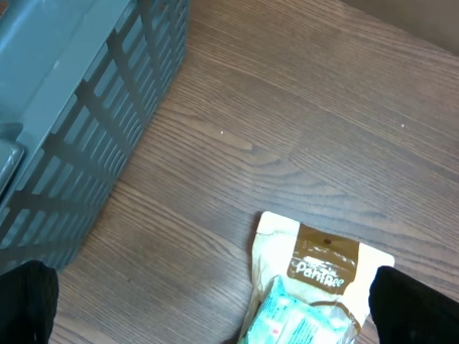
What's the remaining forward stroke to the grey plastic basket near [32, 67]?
0.369 m
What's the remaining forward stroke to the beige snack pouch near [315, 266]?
0.200 m
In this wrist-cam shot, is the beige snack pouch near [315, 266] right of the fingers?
Yes
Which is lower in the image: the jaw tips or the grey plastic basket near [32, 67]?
The jaw tips
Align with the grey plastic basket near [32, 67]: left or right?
Left
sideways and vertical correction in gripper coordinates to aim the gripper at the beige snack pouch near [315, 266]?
Right by 0.114 m, down by 0.183 m
